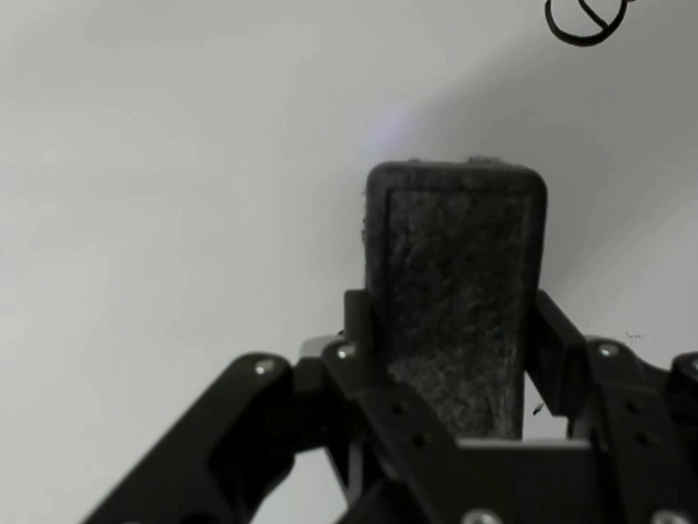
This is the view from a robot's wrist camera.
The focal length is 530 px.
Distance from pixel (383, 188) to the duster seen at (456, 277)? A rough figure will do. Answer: 32 mm
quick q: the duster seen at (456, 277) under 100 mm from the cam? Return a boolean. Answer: false
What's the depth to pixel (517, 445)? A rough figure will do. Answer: 97 mm
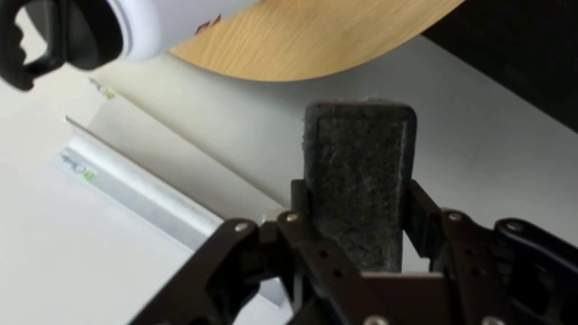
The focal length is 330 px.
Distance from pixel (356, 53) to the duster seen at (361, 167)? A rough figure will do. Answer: 275 mm
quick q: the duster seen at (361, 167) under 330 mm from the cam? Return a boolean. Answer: true
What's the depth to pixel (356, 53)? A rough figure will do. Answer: 387 mm
